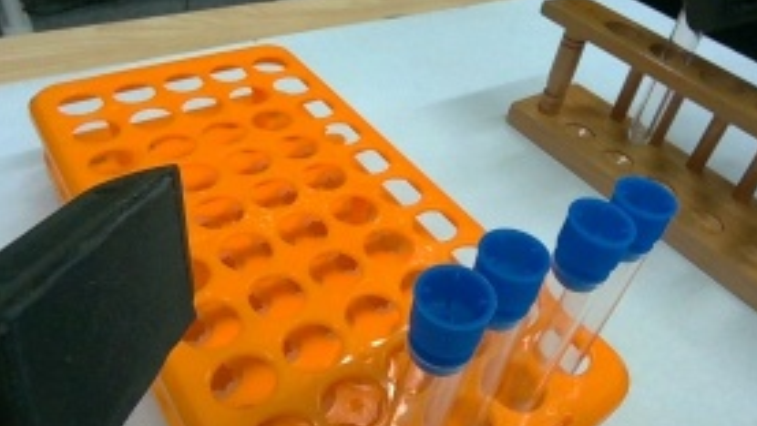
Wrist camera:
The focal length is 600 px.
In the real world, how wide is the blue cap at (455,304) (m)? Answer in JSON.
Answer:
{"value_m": 0.014}
